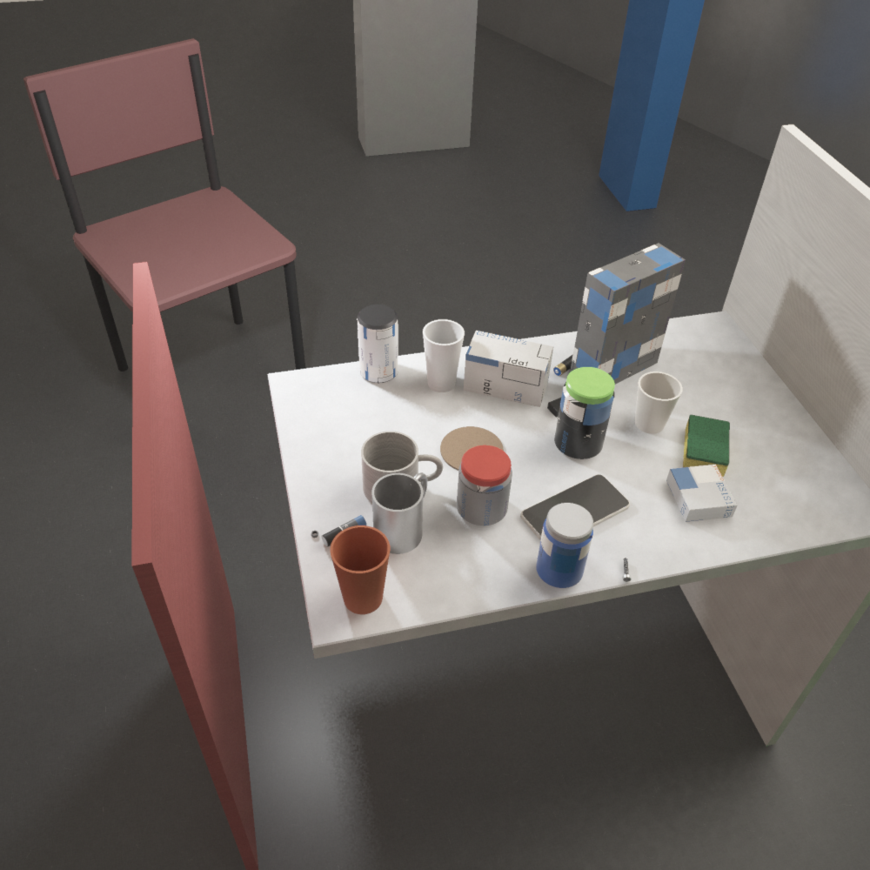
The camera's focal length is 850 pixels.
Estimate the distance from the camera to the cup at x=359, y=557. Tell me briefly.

Close to 1.13 m.

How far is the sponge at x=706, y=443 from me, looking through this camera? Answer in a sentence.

That's 1.32 m.

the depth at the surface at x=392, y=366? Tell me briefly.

Roughly 1.44 m from the viewpoint.

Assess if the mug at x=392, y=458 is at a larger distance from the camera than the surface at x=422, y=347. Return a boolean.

false

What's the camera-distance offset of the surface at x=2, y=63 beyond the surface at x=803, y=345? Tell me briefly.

by 2.63 m

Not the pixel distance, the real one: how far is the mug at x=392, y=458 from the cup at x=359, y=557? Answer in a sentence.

The distance is about 0.22 m.

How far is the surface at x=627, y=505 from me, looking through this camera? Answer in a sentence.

The depth is 1.26 m.

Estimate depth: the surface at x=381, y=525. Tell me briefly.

Depth: 1.16 m.

